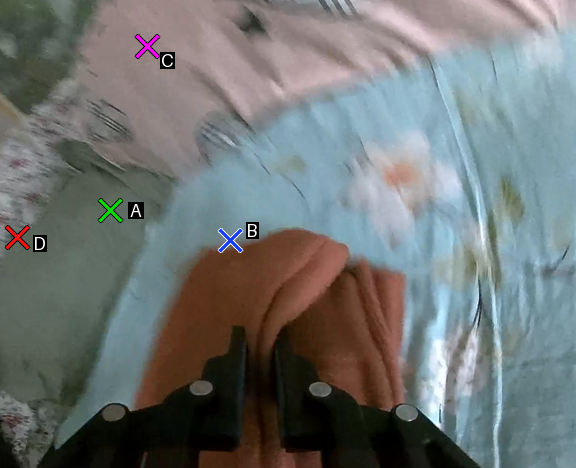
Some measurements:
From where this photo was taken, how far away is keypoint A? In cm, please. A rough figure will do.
53 cm
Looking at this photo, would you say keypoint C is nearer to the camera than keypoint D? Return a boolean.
true
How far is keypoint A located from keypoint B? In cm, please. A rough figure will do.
37 cm
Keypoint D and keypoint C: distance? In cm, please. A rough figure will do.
51 cm
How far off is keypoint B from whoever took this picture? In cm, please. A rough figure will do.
34 cm
